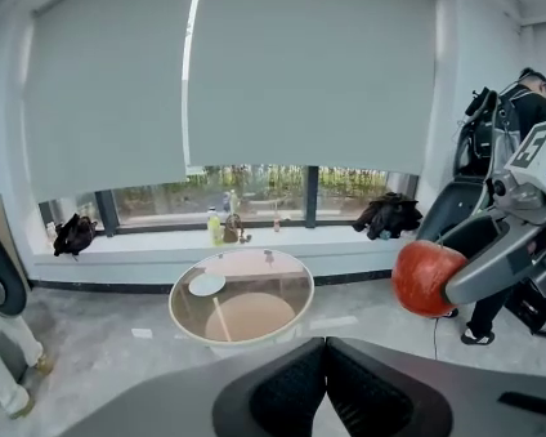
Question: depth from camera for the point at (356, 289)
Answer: 1.46 m.

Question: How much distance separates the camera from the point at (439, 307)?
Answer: 0.11 m.

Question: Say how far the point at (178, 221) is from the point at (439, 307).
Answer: 1.93 m.

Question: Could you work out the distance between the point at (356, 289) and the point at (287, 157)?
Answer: 1.20 m.

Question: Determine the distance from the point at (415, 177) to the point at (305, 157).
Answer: 1.09 m.

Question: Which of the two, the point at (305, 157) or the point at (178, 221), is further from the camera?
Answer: The point at (178, 221).

